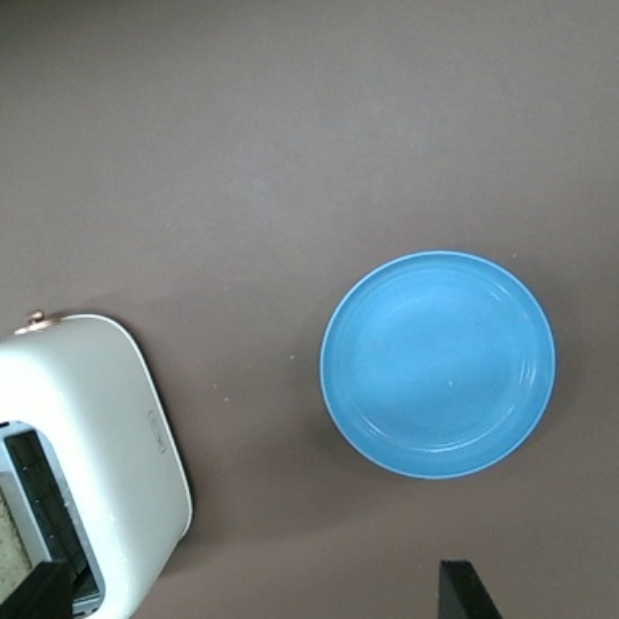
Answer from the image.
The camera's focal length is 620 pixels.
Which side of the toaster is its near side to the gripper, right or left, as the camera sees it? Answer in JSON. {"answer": "right"}
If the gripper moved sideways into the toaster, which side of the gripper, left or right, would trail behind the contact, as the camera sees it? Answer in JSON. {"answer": "right"}
